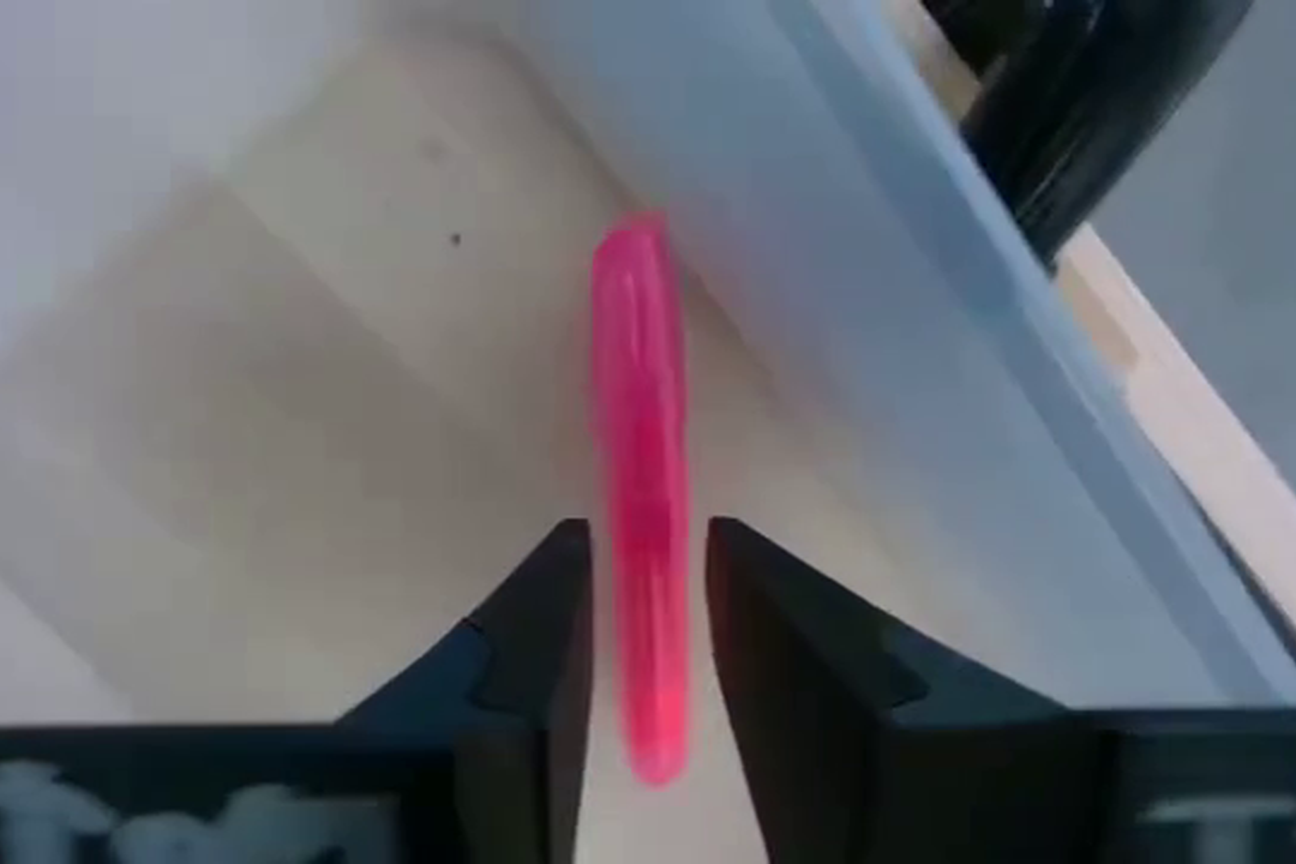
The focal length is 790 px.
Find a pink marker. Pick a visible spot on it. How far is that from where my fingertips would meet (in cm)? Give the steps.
Where the fingertips would meet: pixel (664, 558), depth ≈ 10.9 cm
Pink marker: pixel (642, 481), depth ≈ 12.2 cm
Ahead = object depth − fingertip depth = 12.2 − 10.9 = 1.3 cm
Right of the fingertips ≈ -0.2 cm
Down from the fingertips ≈ -1.0 cm
Straight-line distance = √(ahead² + right² + down²) = √(1.3² + (-0.2)² + (-1.0)²) = 1.7 cm
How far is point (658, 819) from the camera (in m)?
0.130
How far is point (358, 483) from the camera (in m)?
0.120
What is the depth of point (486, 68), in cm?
11.3
